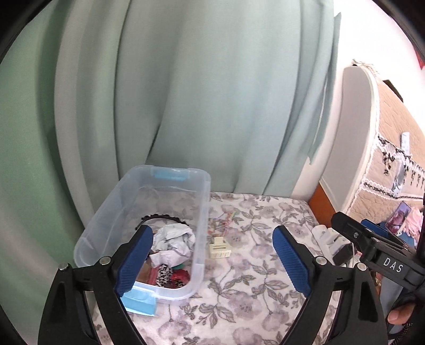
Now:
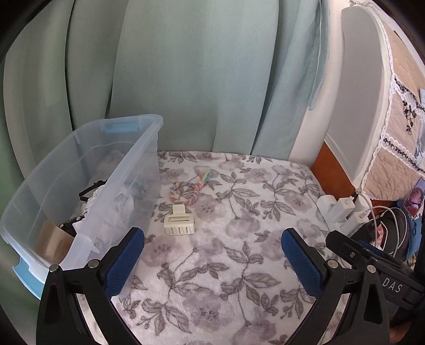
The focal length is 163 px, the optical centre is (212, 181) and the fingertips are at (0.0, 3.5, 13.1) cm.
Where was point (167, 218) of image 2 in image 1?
[211, 246]
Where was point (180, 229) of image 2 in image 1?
[221, 254]
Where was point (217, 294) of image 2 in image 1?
[250, 295]
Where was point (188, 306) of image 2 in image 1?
[231, 304]
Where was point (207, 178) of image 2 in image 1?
[233, 216]
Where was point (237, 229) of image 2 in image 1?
[258, 252]
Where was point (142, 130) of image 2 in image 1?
[191, 180]
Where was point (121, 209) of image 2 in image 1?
[187, 243]
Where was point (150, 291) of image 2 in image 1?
[204, 298]
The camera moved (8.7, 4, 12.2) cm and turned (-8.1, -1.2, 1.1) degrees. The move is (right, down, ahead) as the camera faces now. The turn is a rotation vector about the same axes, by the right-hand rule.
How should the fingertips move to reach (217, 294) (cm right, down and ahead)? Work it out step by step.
Match in image 1: (250, 295)
Lens distortion: too large to triangulate
Depth by eye ~ 19.8 cm
Right of the camera ~ 0.8 cm
Down from the camera ~ 16.5 cm
From the fingertips = (right, down, depth) - fingertips = (0.8, 16.5, 19.8) - (0.0, 3.5, 13.1) = (0.8, 13.0, 6.7) cm
Would closing now pinch that exact spot? no
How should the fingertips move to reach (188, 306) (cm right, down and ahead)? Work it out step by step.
Match in image 1: (231, 304)
Lens distortion: too large to triangulate
Depth by eye ~ 18.0 cm
Right of the camera ~ -3.4 cm
Down from the camera ~ 17.7 cm
From the fingertips = (right, down, depth) - fingertips = (-3.4, 17.7, 18.0) - (0.0, 3.5, 13.1) = (-3.4, 14.2, 4.9) cm
Would closing now pinch that exact spot? no
